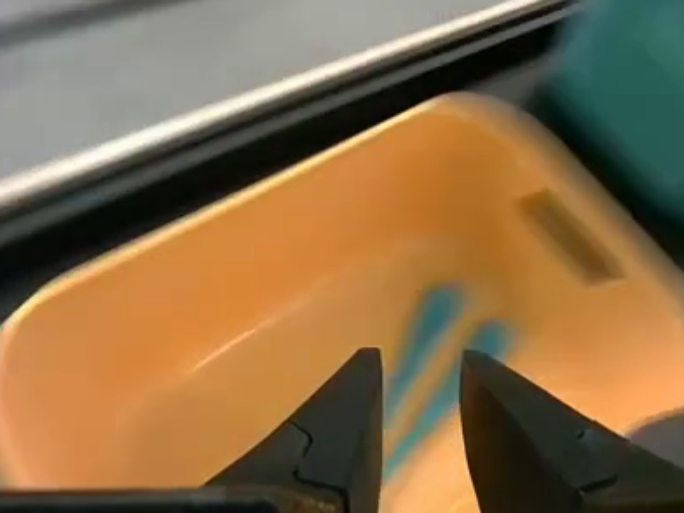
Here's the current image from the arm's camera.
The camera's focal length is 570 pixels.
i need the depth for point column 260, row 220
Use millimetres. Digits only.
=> 197
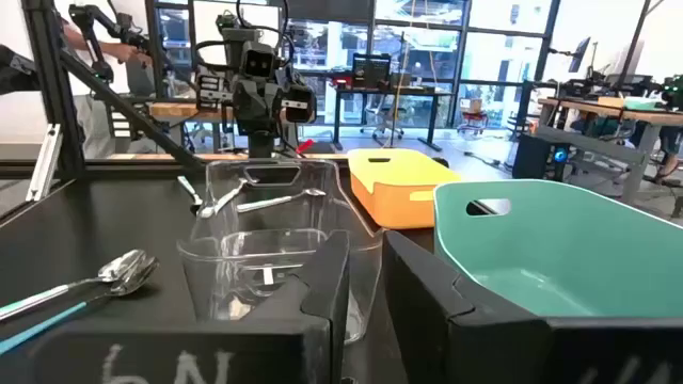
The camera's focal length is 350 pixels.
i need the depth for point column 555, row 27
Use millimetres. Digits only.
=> 4054
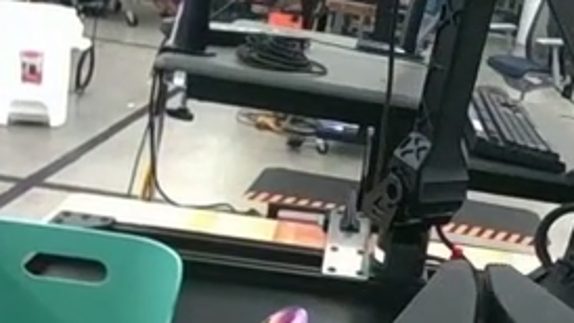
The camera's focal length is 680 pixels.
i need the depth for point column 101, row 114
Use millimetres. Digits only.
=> 4170
